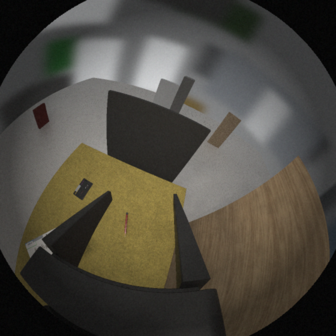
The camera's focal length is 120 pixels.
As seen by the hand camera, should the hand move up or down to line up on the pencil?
down
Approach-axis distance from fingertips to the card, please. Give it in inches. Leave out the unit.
7.3
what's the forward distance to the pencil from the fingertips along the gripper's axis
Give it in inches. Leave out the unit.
5.6
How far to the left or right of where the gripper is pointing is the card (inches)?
left by 11.9
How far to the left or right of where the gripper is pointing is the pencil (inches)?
left by 4.3
